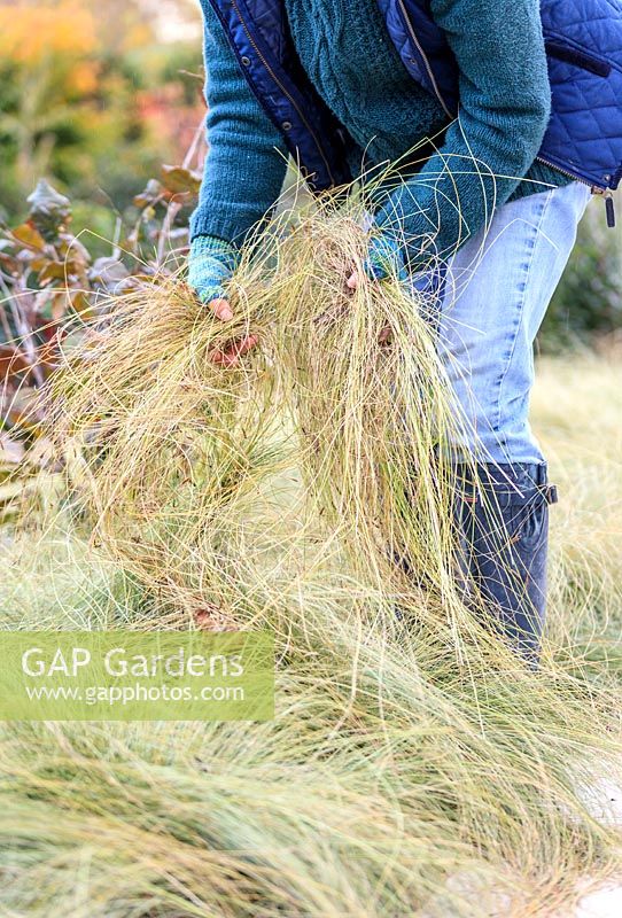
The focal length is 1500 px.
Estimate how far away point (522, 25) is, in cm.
212.4
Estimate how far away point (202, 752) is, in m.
2.009
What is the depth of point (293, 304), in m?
2.373
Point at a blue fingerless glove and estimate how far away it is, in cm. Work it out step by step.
Pixel: (211, 266)
Endpoints: (207, 302), (214, 236)
Size in pixels = sqrt((214 - 207)^2 + (302 - 236)^2) = 66 px
True size: about 10.7 cm
Depth = focal length * true size / size in pixels = 1500 * 10.7 / 66 = 243.2 cm
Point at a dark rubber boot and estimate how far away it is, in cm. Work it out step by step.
Pixel: (506, 545)
Endpoints: (495, 465), (531, 664)
Size in pixels = sqrt((531 - 495)^2 + (664 - 465)^2) = 202 px
True size: about 32.3 cm
Depth = focal length * true size / size in pixels = 1500 * 32.3 / 202 = 239.9 cm
